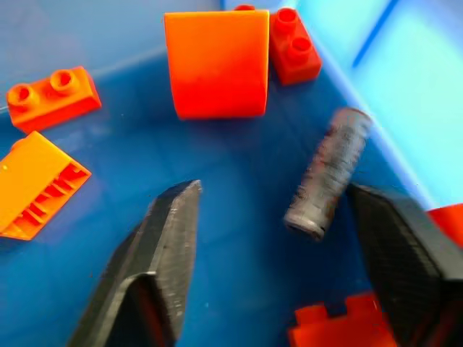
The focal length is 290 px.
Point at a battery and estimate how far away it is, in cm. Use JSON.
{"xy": [327, 174], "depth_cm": 9.4}
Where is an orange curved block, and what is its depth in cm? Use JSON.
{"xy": [218, 61], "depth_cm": 10.0}
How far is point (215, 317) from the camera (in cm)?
9.3
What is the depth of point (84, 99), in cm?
11.8
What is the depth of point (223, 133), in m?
0.118
